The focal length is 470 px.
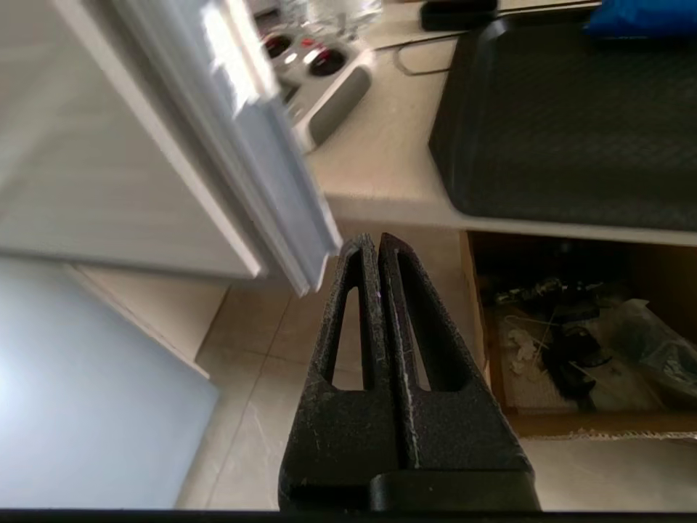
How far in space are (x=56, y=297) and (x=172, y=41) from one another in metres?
0.724

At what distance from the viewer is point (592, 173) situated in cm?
44.9

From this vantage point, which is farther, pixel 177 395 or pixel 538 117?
pixel 177 395

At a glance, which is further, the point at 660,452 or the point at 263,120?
the point at 660,452

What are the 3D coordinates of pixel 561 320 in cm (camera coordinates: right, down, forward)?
(57.0, 15.8, 126.9)

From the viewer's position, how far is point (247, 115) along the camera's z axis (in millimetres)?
358

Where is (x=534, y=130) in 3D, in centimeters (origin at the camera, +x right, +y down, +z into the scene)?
(19.7, -13.9, 50.2)

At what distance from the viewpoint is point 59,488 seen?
878 mm

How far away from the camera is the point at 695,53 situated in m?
0.494

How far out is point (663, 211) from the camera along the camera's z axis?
40.2 centimetres

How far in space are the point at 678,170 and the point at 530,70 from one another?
0.208 meters

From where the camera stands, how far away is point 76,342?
2.916 feet

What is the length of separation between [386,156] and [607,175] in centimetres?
22.1

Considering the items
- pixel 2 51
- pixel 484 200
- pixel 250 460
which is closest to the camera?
pixel 2 51

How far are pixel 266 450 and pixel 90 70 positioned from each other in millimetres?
1151

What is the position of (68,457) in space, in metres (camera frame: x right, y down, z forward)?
(-0.541, 0.378, 0.892)

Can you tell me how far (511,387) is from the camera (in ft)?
4.030

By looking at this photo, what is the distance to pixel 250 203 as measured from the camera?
0.397 metres

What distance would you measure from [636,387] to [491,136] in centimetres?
92.6

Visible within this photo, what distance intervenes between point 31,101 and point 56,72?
0.179 ft

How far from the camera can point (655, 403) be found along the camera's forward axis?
109.7cm

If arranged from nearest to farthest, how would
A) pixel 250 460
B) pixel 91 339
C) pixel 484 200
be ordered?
pixel 484 200 → pixel 91 339 → pixel 250 460

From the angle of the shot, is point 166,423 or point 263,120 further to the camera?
point 166,423
